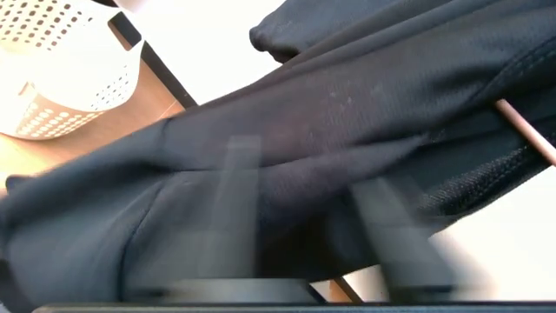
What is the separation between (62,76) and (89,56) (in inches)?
5.43

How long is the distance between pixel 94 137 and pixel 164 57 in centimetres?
61.6

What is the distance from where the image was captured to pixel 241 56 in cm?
141.0

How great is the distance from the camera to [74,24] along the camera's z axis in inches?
37.12

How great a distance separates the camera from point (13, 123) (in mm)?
807

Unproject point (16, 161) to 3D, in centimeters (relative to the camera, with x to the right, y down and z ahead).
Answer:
(-82.6, 1.4, 87.7)

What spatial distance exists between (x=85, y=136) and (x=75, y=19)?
1.367 ft

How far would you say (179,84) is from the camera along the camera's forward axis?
5.088 feet

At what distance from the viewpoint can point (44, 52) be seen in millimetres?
990

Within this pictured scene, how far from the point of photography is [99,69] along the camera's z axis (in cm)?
107.5

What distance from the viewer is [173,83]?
1555mm

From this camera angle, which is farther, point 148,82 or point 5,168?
point 148,82

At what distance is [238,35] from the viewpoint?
4.440 feet

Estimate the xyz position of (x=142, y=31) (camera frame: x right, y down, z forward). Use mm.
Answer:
(-699, -652, 1448)

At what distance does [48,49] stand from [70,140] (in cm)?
33.0

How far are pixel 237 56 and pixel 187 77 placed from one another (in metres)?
0.326

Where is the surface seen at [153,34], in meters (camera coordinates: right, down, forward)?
(-0.638, -0.637, 1.445)

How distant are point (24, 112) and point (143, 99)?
663mm

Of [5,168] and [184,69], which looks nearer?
[5,168]

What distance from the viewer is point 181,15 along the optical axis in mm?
1358
